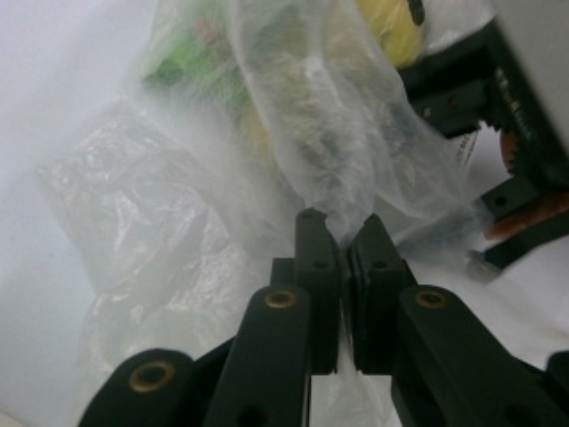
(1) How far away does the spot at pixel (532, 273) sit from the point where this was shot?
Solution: 23.0 centimetres
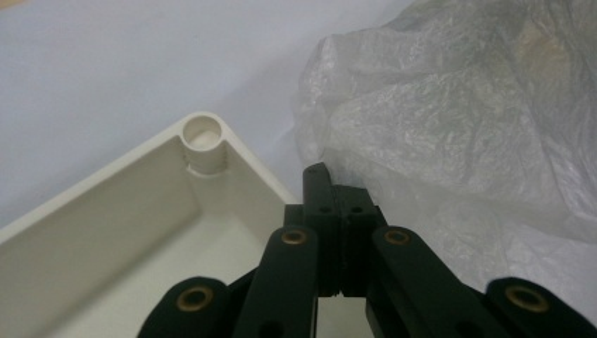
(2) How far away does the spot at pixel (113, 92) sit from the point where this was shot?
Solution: 21.7 centimetres
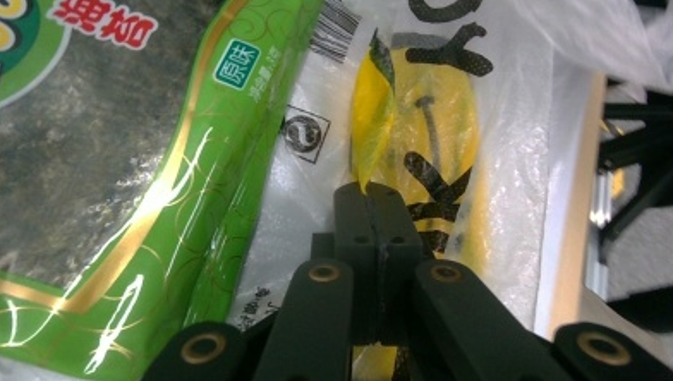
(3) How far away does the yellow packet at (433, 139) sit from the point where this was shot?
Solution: 13.4 centimetres
